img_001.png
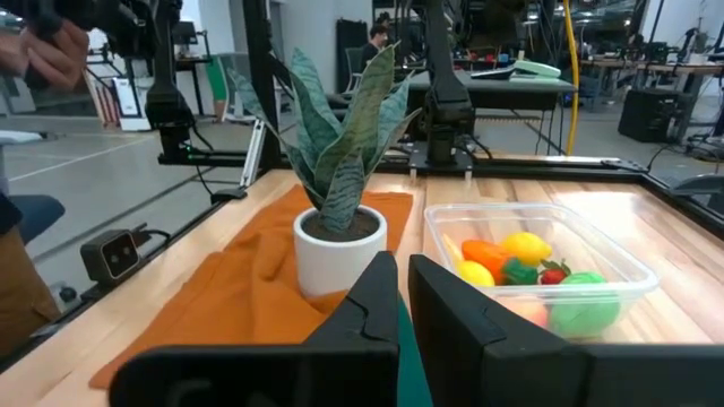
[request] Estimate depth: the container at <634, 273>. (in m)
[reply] about 0.309 m
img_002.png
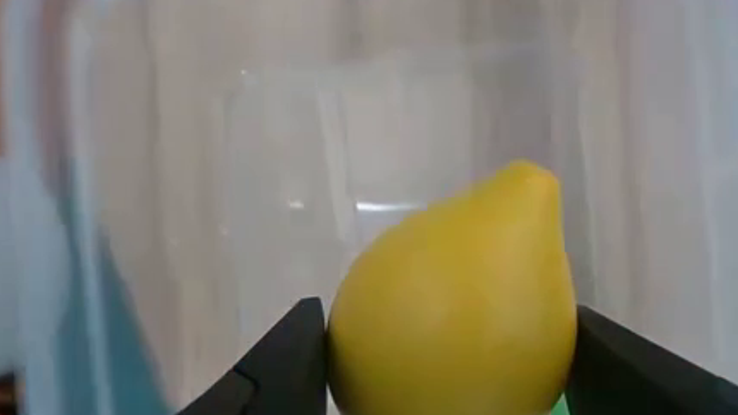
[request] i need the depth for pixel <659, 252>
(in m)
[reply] about 0.167 m
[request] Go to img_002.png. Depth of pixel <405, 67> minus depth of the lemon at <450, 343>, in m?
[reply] about 0.105 m
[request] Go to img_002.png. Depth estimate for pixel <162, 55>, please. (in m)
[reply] about 0.213 m
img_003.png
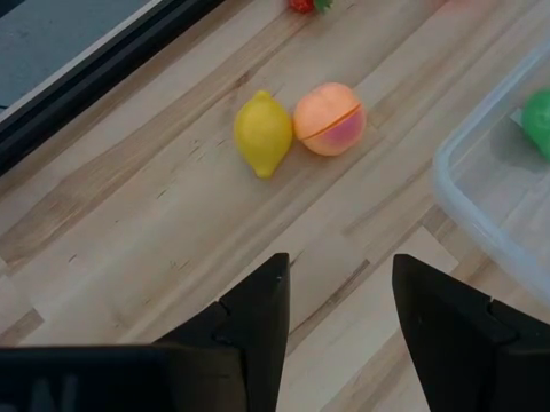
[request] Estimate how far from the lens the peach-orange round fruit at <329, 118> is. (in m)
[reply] about 0.256 m
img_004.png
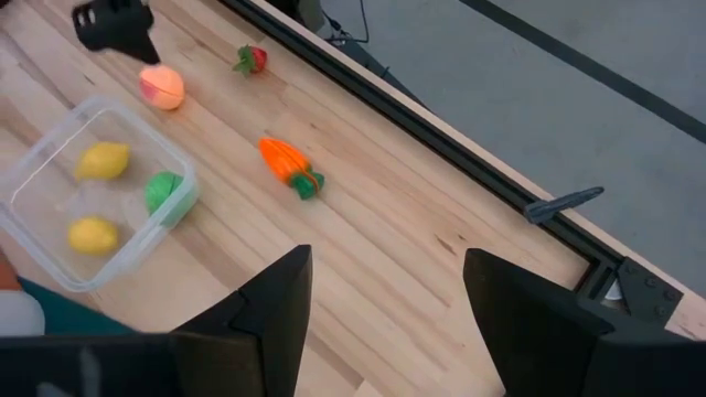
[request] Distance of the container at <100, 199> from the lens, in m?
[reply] about 0.439 m
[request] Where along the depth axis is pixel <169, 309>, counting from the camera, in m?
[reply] about 0.397 m
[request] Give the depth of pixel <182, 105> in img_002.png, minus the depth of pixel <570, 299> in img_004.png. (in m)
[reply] 0.136 m
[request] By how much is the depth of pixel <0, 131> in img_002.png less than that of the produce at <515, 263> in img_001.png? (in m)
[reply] 0.142 m
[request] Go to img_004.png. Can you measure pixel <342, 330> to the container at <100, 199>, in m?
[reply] about 0.334 m
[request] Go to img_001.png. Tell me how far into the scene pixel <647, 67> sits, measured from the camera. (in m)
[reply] about 3.936 m
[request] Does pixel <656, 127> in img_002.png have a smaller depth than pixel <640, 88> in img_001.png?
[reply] yes
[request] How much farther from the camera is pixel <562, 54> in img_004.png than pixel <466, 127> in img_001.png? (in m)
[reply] 0.666 m
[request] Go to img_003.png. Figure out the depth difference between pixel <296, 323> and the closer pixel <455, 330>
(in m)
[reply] about 0.206 m
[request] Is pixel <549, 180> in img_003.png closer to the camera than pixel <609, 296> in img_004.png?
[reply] yes
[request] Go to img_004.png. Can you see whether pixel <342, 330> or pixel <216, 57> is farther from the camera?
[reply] pixel <216, 57>
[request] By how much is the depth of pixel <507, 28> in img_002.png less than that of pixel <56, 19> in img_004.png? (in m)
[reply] 0.341 m
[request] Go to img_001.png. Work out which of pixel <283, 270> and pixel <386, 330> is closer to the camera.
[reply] pixel <386, 330>
